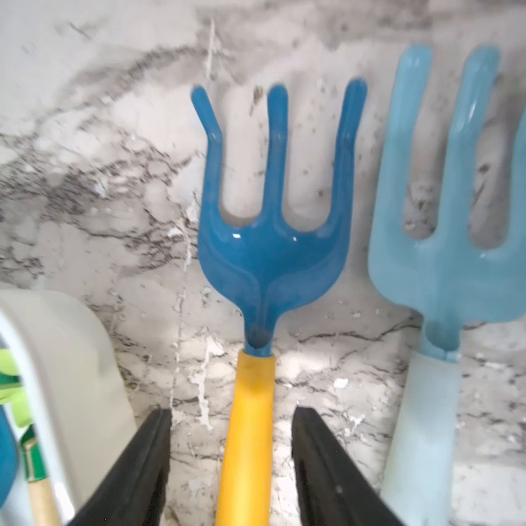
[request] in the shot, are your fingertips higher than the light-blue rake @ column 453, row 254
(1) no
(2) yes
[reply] 1
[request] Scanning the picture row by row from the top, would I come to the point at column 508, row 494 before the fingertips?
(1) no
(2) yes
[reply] 1
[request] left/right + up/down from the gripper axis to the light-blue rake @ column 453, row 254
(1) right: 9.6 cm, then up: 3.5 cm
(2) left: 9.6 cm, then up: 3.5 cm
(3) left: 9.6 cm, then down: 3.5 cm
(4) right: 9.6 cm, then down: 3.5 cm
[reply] 1
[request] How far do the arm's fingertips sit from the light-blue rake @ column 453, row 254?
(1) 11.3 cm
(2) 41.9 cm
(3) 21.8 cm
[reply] 1
